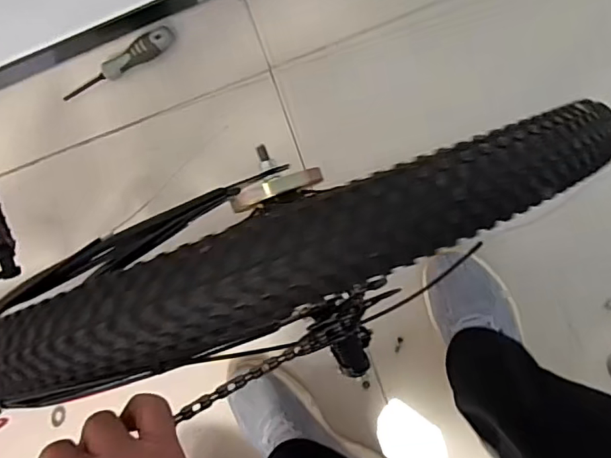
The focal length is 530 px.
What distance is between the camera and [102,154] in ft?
2.553

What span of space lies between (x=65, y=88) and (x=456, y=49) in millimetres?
614

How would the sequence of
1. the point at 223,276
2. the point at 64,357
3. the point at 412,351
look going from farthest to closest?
1. the point at 412,351
2. the point at 64,357
3. the point at 223,276

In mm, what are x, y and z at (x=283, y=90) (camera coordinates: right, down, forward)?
(-31, -197, 742)

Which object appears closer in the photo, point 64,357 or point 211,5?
point 64,357

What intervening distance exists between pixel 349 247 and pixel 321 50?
23.16 inches

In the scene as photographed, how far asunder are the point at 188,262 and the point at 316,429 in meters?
0.560

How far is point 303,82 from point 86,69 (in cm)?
31.9

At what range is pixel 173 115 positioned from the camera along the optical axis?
0.769 metres

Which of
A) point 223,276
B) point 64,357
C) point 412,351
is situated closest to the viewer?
point 223,276

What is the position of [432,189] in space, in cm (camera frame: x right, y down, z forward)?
(5.5, -1.7, 22.9)

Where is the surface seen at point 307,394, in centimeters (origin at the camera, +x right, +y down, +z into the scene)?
(0.3, 23.3, 75.9)

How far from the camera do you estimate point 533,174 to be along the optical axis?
0.252 meters

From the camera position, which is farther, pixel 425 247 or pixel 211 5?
pixel 211 5

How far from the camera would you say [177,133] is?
30.70 inches

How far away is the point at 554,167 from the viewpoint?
10.23 inches

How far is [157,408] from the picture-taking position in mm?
312

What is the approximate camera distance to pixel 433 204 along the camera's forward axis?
22.9 centimetres

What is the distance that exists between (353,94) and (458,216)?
588 millimetres

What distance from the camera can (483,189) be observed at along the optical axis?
0.778ft

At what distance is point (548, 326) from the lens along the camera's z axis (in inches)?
28.38

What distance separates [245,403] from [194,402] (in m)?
0.417

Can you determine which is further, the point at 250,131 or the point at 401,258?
the point at 250,131
